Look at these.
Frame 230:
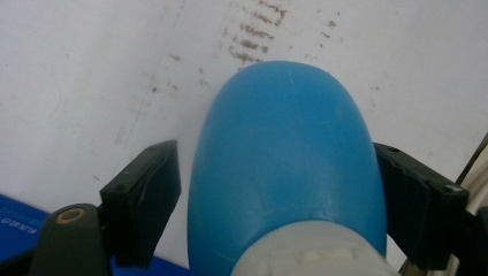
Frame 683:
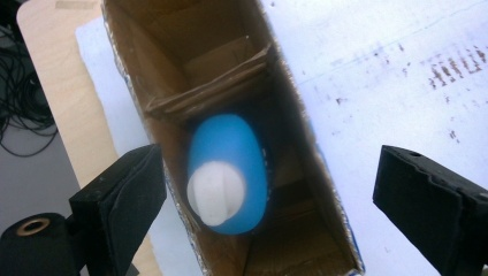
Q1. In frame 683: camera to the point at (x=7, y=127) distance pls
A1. Roughly 1136 mm.

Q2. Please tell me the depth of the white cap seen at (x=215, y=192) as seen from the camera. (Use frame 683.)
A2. Somewhere near 129 mm.

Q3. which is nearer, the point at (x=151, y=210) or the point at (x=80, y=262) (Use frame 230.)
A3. The point at (x=80, y=262), by the look of it.

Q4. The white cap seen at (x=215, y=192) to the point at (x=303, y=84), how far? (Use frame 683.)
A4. Best guess: 238 mm.

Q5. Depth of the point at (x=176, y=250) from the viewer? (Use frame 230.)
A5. The camera is 235 mm from the point at (x=176, y=250).

